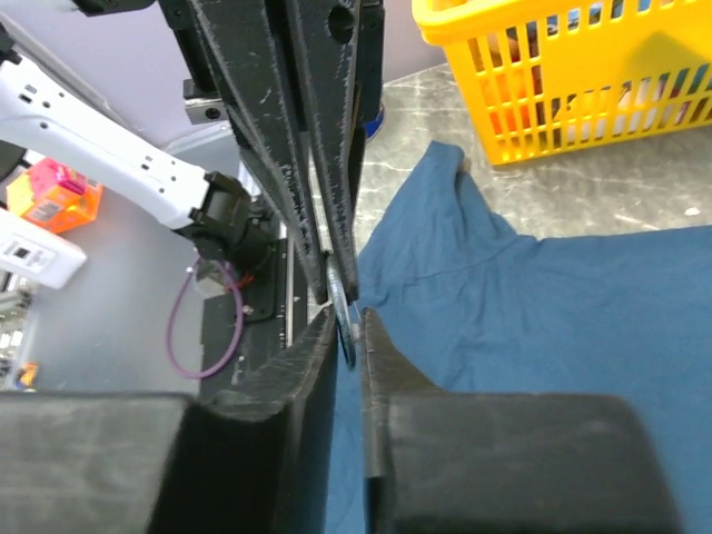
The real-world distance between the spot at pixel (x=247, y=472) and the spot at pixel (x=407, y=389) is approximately 3.8 centimetres.
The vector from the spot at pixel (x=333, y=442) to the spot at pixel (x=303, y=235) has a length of 6.0 centimetres.
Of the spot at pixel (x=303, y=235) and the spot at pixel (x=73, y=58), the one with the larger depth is the spot at pixel (x=73, y=58).
